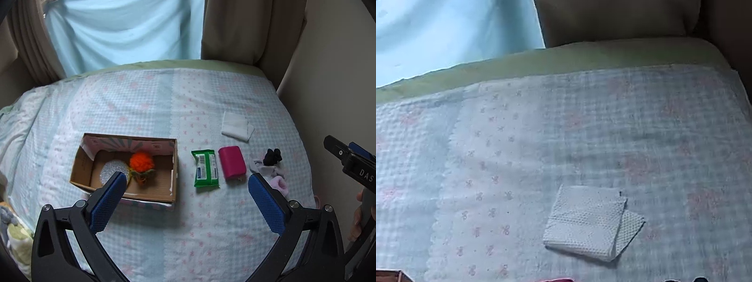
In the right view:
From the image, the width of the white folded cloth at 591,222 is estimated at 125 mm.
